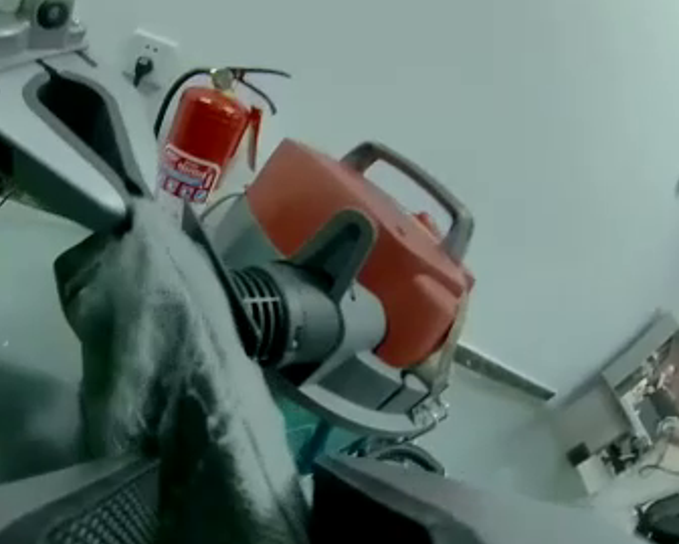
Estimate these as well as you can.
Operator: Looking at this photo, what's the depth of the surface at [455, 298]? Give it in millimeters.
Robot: 230 mm.
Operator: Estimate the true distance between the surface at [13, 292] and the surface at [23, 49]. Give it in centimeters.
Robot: 52.5 cm.
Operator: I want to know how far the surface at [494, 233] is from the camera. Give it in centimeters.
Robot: 88.6 cm.
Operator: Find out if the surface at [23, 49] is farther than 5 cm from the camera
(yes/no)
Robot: Yes.
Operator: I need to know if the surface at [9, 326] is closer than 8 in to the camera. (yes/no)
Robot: No.
